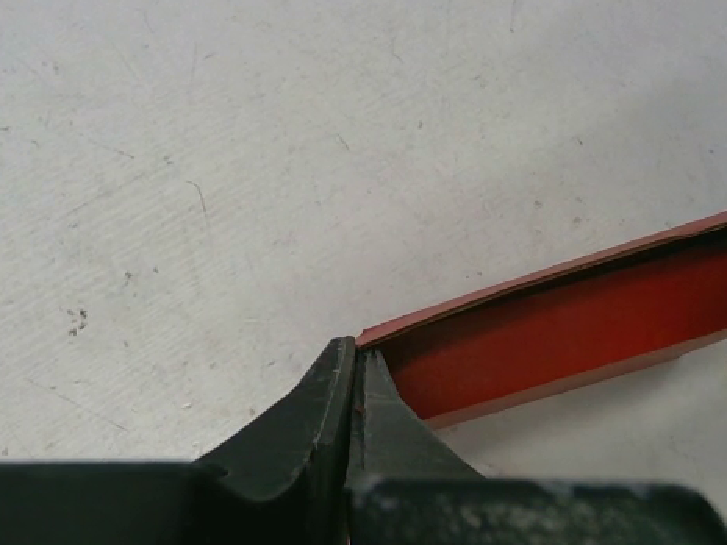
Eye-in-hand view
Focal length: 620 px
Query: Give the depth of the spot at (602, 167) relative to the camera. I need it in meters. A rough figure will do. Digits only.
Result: 0.26
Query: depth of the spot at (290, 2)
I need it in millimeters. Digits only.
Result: 303
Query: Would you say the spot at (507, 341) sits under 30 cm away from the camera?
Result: yes
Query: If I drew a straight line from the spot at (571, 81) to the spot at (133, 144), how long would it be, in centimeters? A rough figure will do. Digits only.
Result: 20
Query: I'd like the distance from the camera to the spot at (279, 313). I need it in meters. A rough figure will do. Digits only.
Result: 0.25
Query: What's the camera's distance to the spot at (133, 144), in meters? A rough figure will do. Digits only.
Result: 0.28
